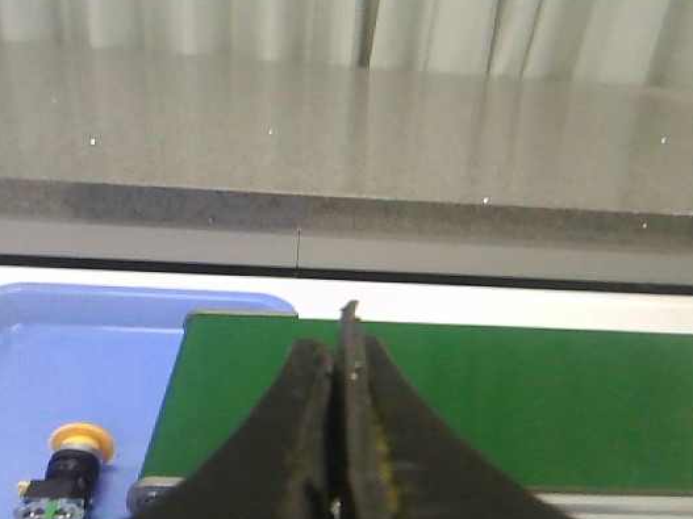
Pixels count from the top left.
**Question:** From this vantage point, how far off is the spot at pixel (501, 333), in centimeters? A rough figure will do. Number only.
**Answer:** 47

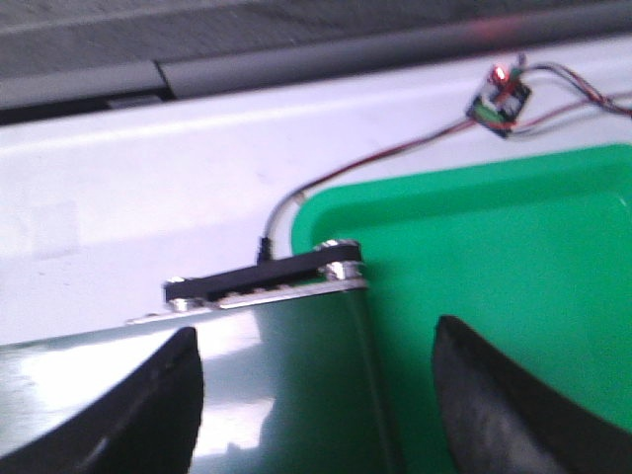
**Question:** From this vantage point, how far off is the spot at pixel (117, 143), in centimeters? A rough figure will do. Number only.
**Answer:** 36

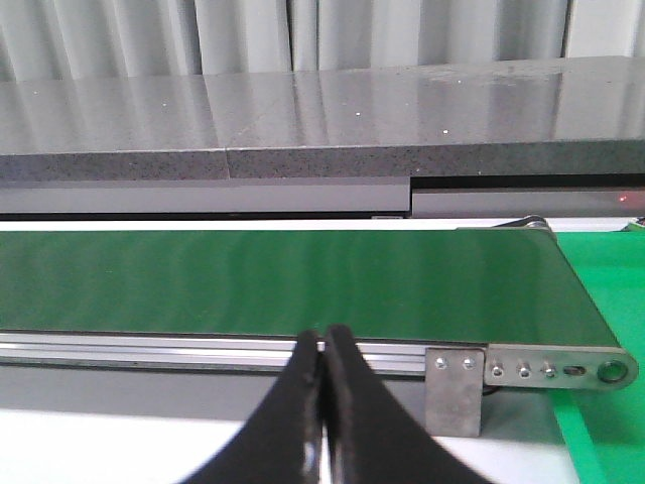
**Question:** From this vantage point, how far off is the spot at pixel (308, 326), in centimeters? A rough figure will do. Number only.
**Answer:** 32

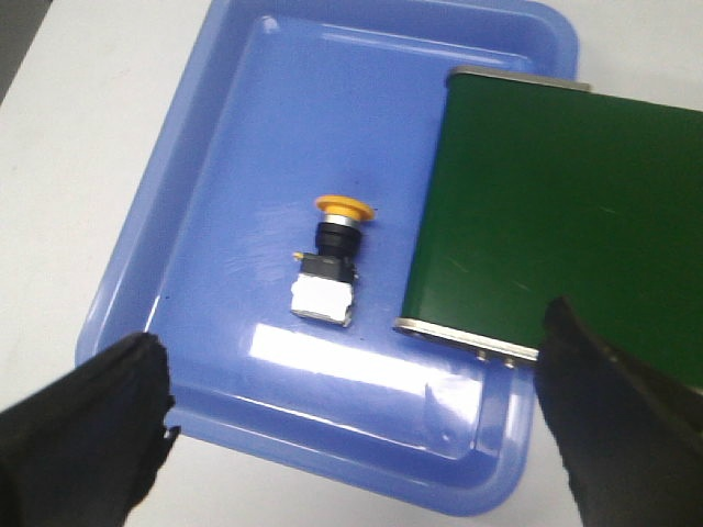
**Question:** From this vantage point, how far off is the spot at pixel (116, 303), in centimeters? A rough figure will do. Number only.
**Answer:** 33

